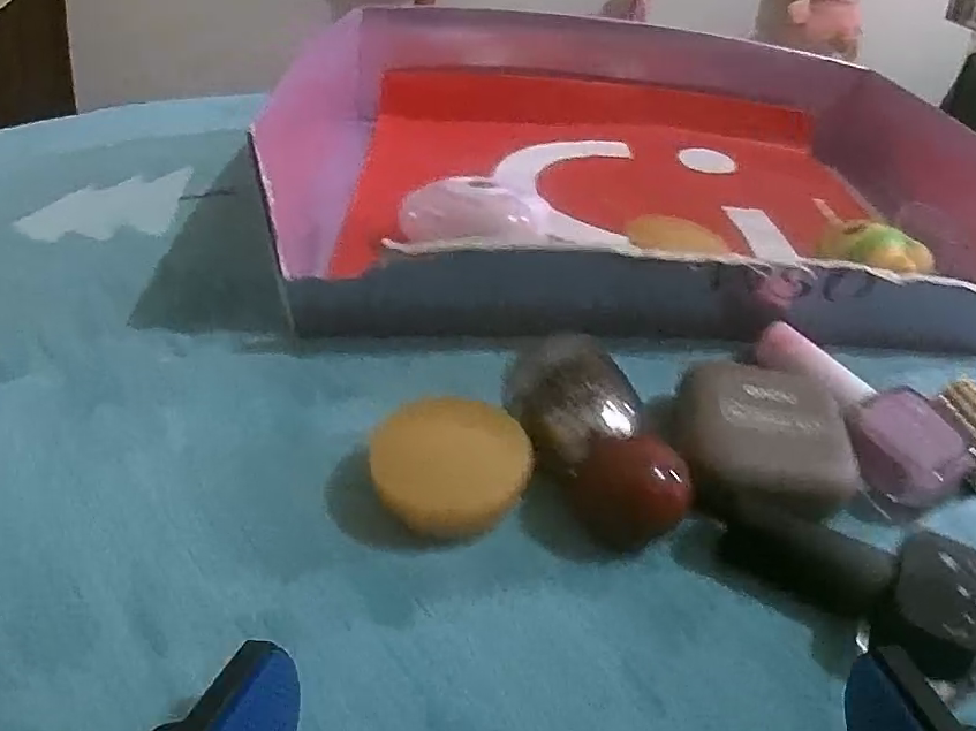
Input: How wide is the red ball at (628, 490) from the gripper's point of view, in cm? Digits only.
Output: 2.7
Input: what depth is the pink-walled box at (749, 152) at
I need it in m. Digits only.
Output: 0.378
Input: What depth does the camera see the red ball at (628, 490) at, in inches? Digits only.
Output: 6.2
